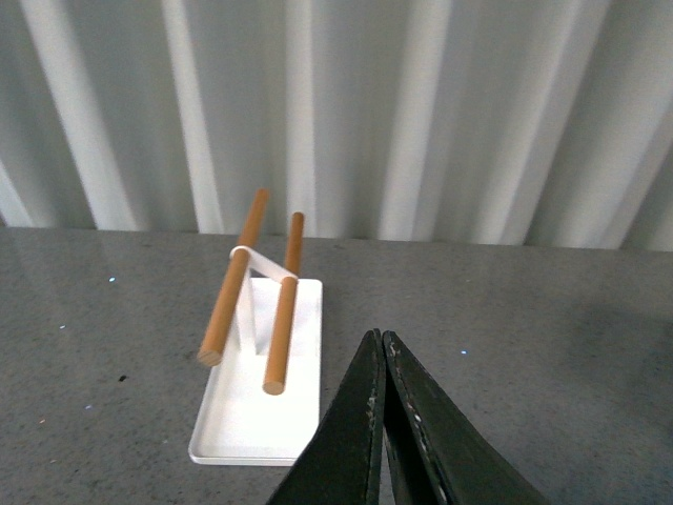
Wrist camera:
What's the camera depth reading for the rack at <264, 411>? No need to be exact.
39cm
What's the camera depth reading for the spot at <145, 51>? No need to be exact.
52cm
What's the camera depth reading for the spot at <146, 190>? No need to be exact.
63cm
What's the camera depth reading for the spot at <160, 278>? No need to be exact.
55cm
What's the camera depth reading for the desktop at <547, 348>? No need to be exact.
48cm
What's the camera depth reading for the spot at <157, 350>? No need to be exact.
44cm
